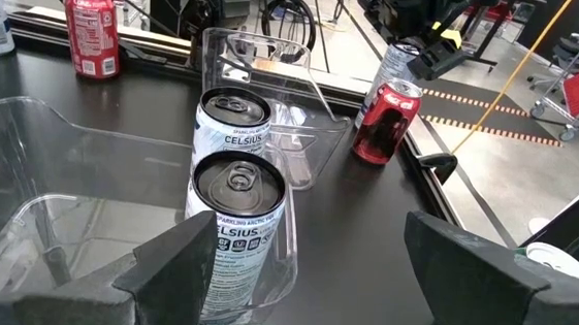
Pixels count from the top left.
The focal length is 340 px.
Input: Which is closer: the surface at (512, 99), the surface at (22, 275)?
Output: The surface at (22, 275) is nearer the lens.
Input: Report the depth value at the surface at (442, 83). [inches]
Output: The camera is 142.0 inches from the surface at (442, 83).
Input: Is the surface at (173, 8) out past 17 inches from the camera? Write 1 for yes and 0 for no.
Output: 1
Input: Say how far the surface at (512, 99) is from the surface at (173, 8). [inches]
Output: Somewhere around 158.9 inches.
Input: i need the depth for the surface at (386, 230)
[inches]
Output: Somewhere near 17.1 inches.
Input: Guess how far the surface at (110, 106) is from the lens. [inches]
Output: The camera is 18.6 inches from the surface at (110, 106).
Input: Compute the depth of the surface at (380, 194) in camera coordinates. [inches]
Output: It's roughly 19.2 inches from the lens.
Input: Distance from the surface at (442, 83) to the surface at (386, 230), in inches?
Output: Roughly 143.0 inches.
